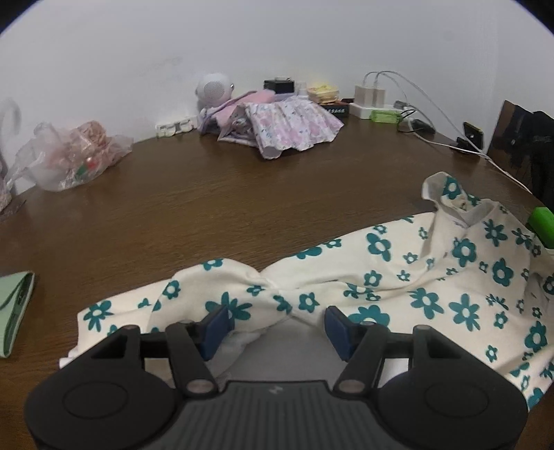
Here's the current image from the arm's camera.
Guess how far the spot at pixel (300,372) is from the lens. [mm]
About 150 mm.
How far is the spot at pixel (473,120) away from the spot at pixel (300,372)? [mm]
About 1316 mm.
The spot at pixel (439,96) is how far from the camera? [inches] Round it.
About 28 in.
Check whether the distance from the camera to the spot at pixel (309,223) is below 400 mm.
Yep.
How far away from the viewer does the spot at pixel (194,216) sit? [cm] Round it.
About 28 cm.
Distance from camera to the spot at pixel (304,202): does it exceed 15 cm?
Yep.
